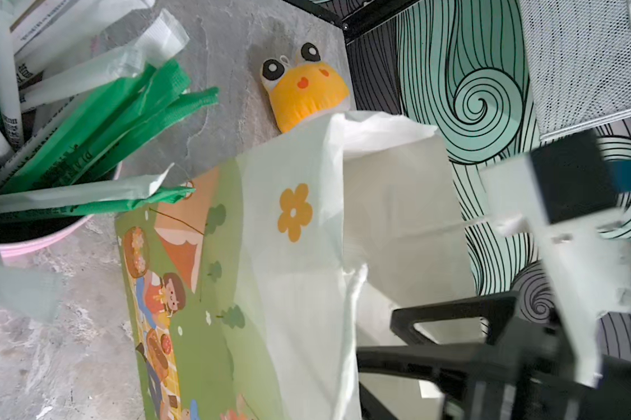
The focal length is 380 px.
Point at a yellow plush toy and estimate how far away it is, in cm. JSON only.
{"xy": [305, 87], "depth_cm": 47.3}
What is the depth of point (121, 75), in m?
0.152
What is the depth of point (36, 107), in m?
0.188
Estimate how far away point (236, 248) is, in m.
0.187
